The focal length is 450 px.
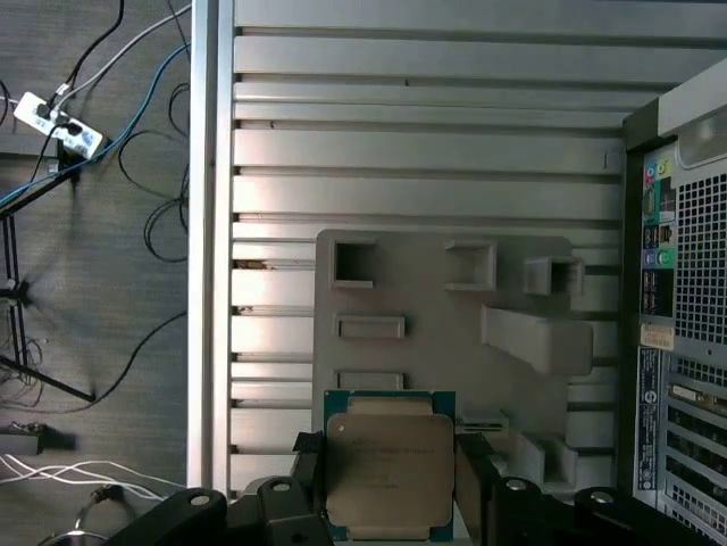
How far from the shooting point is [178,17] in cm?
117.5

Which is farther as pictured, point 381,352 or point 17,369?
point 17,369

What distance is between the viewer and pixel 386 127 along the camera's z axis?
382 millimetres

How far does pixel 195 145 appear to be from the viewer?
37.7cm

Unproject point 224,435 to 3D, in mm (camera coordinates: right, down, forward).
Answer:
(-119, 133, 382)

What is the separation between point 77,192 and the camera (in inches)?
46.50

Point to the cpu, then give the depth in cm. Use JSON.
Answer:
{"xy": [389, 484], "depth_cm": 14.4}

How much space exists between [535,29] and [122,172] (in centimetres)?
112.5

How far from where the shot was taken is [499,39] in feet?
1.25

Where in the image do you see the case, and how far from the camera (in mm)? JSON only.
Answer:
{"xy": [682, 342], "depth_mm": 321}

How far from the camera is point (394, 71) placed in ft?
1.25

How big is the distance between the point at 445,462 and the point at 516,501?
1.71 inches

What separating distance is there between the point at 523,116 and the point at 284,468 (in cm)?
36.4

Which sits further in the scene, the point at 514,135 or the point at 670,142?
the point at 514,135

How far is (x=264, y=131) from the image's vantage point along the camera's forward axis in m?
0.38

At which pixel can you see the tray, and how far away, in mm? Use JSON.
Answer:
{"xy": [432, 296], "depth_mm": 378}

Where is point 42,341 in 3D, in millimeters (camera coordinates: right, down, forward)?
(-861, 170, 1193)

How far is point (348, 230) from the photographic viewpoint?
1.231ft

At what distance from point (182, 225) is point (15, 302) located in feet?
1.58

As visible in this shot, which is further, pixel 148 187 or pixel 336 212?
pixel 148 187
